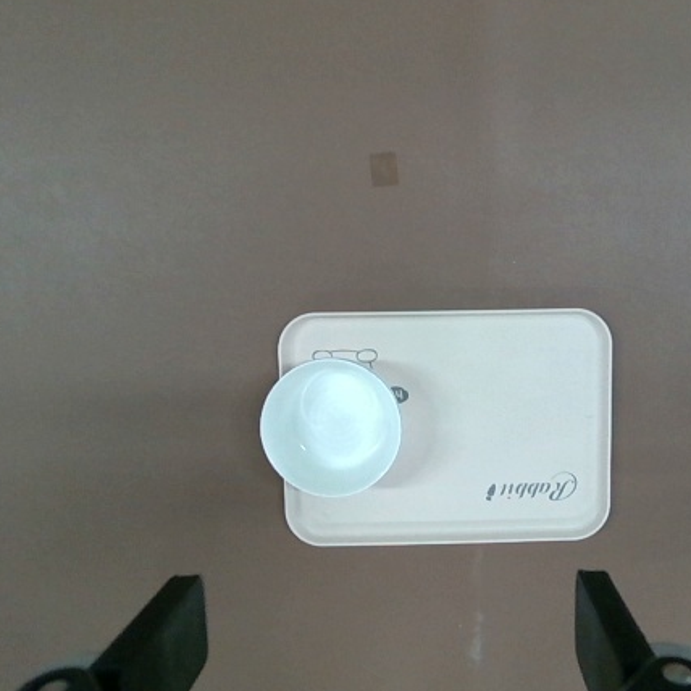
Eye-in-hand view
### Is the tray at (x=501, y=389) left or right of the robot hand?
I'm going with right.

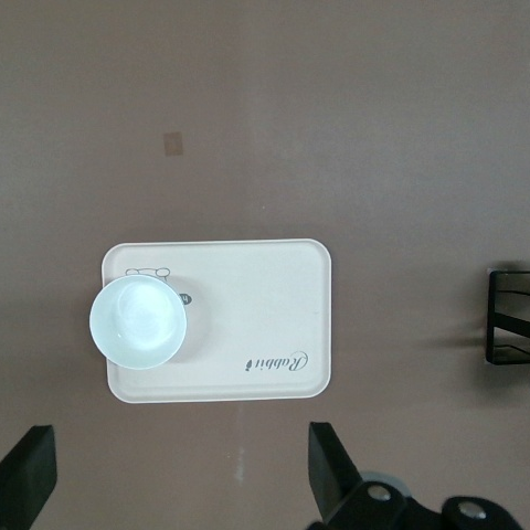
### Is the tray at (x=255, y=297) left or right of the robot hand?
I'm going with right.

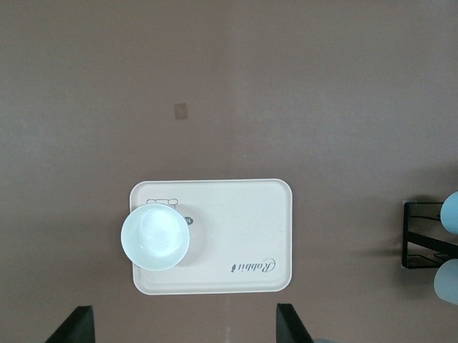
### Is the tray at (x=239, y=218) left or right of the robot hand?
I'm going with right.

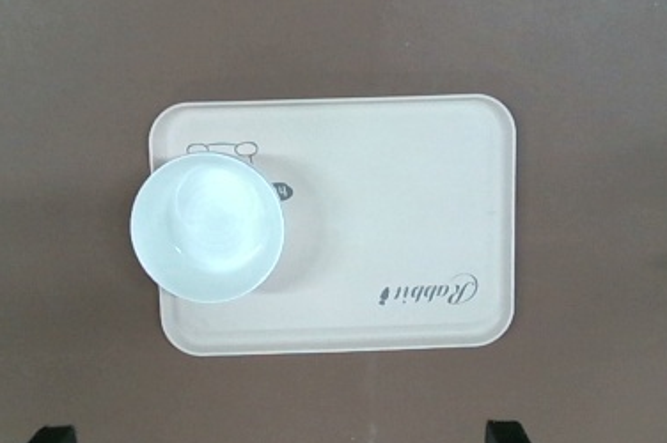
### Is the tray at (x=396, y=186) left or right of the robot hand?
I'm going with right.

